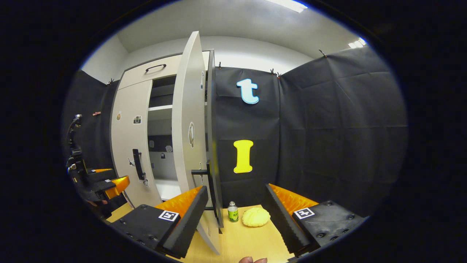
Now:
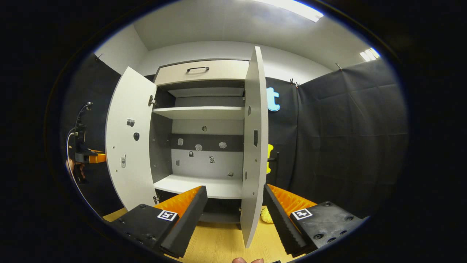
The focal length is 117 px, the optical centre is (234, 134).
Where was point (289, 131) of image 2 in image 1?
[270, 125]
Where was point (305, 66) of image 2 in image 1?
[288, 56]
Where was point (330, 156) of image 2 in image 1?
[317, 151]
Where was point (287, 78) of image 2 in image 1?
[267, 68]
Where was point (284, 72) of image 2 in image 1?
[265, 63]
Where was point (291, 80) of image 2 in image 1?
[271, 70]
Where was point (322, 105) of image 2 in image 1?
[306, 94]
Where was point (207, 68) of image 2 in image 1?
[164, 65]
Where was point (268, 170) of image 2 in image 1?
[249, 168]
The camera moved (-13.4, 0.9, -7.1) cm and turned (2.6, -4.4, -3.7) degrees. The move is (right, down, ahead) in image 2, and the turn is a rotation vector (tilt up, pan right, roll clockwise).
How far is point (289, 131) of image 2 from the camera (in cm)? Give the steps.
In image 1: (270, 125)
Lens distortion: small
Without the rotation = (270, 125) rotated by (-2.6, 4.4, 3.7) degrees = (280, 133)
Parallax in x = 280 - 289 = -9 px, too small to triangulate
Depth ~ 110.3 cm
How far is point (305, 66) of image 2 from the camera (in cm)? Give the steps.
In image 1: (288, 56)
Lens distortion: too large to triangulate
Depth ~ 134.4 cm
